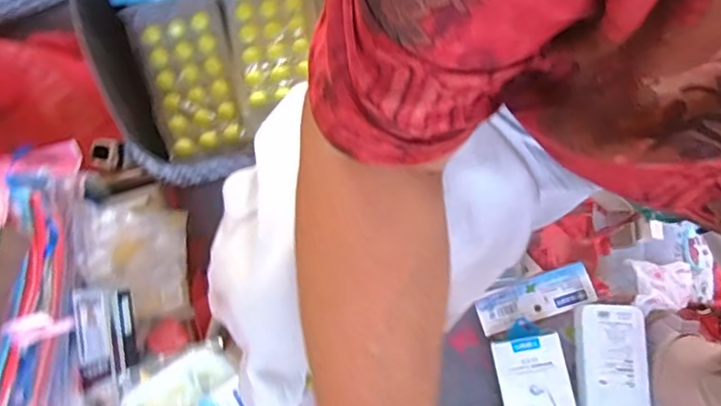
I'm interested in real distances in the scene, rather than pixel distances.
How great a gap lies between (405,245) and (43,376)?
51.7 cm

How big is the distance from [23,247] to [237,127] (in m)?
0.285

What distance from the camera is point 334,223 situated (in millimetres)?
233

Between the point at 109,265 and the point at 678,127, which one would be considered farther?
the point at 109,265

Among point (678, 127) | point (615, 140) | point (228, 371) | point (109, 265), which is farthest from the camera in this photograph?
point (109, 265)

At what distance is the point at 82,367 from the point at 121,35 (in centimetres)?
41.8

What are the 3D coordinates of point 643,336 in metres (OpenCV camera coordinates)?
(0.345, 0.163, 0.664)

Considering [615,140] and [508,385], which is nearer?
[615,140]

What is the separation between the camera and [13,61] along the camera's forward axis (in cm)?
76.1

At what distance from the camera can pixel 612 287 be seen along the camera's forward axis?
28.78 inches

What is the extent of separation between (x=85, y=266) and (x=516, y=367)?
515 mm

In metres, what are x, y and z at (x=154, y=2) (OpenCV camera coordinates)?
(-0.282, -0.275, 0.759)

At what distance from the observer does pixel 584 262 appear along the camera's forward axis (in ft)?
2.396

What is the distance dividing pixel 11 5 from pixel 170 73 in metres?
0.270

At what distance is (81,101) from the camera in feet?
2.583

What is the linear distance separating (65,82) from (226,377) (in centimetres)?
49.7

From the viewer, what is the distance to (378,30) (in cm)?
18.9

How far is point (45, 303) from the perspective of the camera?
0.580 m

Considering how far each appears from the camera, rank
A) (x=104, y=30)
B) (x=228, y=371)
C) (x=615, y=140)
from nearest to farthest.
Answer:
(x=615, y=140) < (x=228, y=371) < (x=104, y=30)

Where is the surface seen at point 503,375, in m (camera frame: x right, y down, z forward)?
(0.173, 0.209, 0.659)

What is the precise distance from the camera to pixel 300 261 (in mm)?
240

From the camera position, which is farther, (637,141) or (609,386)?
(609,386)

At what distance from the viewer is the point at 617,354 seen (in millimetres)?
656
